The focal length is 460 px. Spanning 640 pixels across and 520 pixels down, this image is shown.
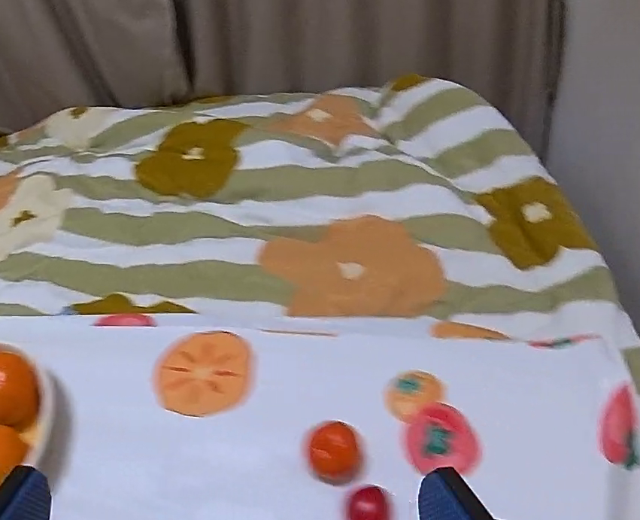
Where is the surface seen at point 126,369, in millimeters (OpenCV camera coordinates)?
(-163, 91, 359)

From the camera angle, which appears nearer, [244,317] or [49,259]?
[244,317]

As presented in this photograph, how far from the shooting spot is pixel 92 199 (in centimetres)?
87.3

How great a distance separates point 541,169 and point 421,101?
31.0cm

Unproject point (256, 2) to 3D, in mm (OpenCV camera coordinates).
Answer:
(-132, -700, 1099)

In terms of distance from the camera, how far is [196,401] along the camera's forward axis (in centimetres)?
33.4

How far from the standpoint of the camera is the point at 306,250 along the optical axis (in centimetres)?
73.1

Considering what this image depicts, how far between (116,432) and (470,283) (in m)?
0.53

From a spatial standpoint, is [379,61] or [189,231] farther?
[379,61]

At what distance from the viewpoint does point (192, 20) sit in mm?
1063

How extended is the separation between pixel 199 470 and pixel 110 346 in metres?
0.16

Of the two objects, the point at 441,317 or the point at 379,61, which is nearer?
the point at 441,317

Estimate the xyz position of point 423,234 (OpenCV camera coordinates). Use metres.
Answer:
(0.167, -0.044, 0.735)

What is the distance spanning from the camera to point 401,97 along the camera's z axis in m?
1.07

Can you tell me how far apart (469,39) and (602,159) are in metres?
0.49

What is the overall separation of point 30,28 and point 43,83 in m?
0.20

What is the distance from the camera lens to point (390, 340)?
382mm

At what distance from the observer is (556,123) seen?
1187 mm

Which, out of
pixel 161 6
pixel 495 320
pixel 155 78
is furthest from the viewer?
pixel 155 78

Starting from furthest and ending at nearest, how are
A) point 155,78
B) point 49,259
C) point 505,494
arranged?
point 155,78 > point 49,259 > point 505,494

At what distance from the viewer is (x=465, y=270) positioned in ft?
2.24

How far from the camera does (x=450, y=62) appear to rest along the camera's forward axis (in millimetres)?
1224

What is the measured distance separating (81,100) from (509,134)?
1.16m
